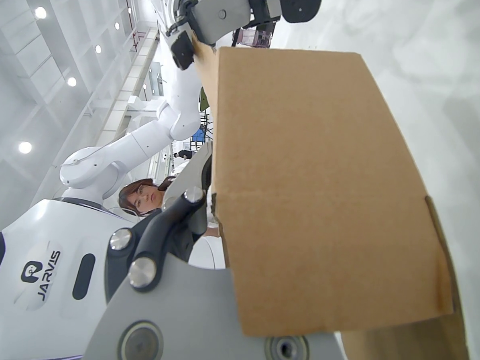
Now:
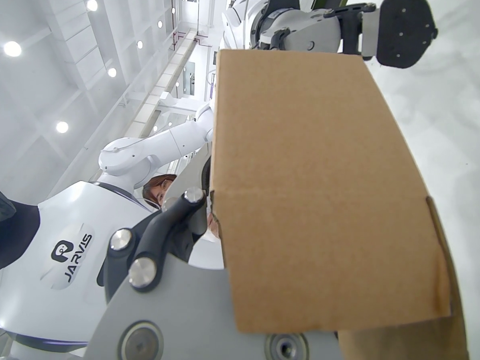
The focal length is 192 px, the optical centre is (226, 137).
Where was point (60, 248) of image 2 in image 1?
[29, 269]
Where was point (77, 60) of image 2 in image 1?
[31, 73]
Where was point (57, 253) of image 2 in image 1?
[27, 274]
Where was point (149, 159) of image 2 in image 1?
[115, 166]
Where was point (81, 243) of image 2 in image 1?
[50, 261]
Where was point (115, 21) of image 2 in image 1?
[68, 27]
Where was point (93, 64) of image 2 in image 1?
[49, 75]
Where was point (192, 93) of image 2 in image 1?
[161, 94]
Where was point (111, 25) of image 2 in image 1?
[64, 32]
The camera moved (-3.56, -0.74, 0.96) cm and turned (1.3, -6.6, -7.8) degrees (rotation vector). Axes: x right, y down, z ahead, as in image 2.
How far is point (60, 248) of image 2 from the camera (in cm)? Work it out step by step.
In image 1: (29, 269)
Lens distortion: too large to triangulate
Depth by eye ≈ 28.6 cm
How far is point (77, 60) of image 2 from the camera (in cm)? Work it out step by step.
In image 1: (31, 73)
Lens distortion: too large to triangulate
Depth by eye ≈ 404.1 cm
